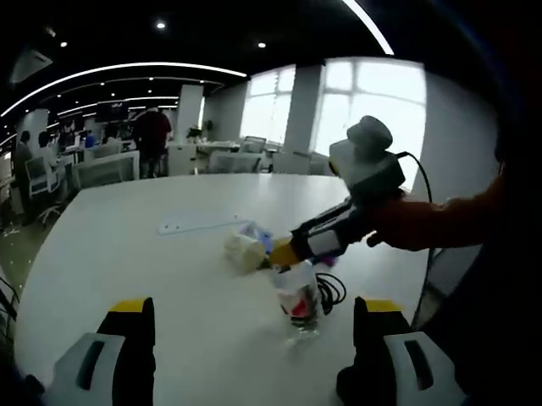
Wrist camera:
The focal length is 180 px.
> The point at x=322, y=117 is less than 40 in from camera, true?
nope
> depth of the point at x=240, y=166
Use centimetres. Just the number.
120.0
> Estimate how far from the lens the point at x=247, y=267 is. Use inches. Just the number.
14.9
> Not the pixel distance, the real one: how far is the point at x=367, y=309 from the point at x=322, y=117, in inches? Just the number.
120.9
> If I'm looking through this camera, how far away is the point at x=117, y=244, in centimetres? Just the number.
36.5
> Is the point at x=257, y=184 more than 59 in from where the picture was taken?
nope
